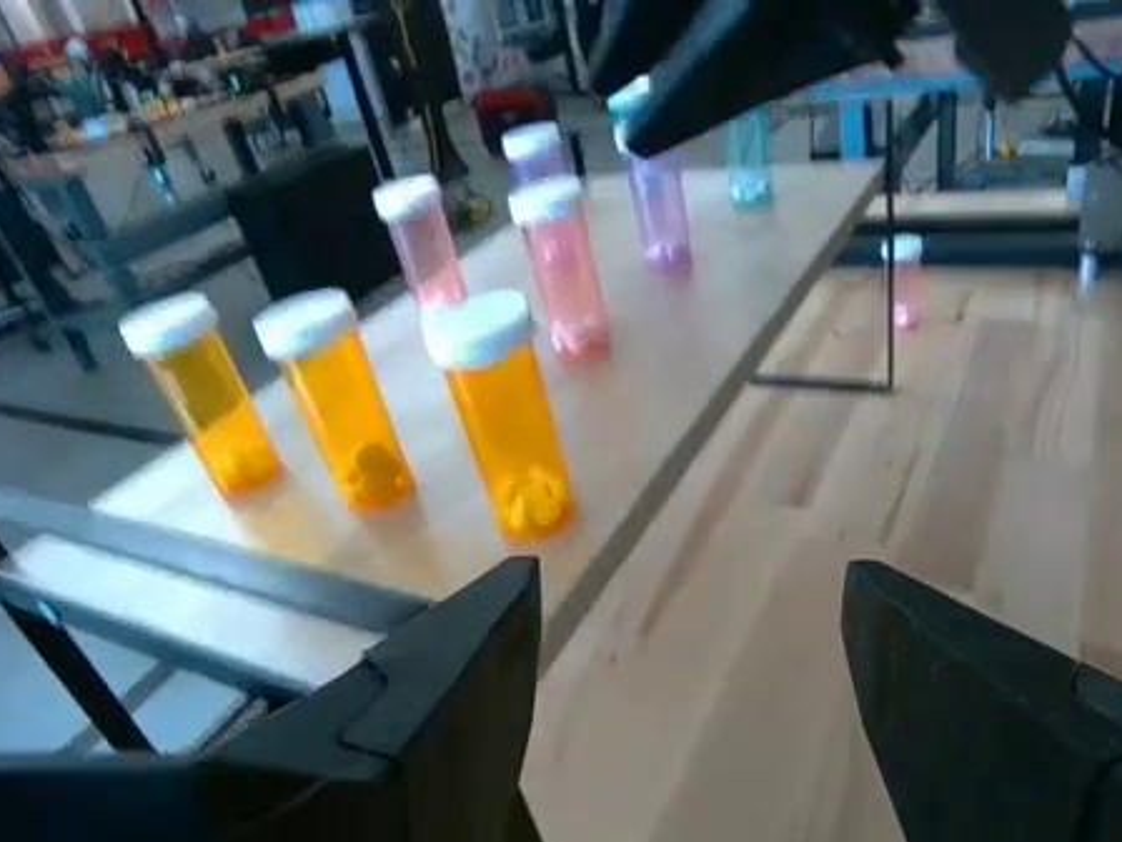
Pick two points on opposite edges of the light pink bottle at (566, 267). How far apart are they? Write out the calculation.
Real size ≈ 6.6 cm
Endpoints: (540, 181), (593, 356)
Apparent size = √((593 − 540)² + (356 − 181)²) = 183 px
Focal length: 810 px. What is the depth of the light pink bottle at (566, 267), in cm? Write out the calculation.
Depth = focal length × real size ÷ apparent size = 810 × 6.6 ÷ 183 = 29.2 cm
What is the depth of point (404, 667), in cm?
7.2
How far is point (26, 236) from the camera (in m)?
3.044
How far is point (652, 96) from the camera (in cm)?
24.8
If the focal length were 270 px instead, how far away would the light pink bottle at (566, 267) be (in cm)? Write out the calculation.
Depth = focal length × real size ÷ apparent size = 270 × 6.6 ÷ 183 = 9.7 cm
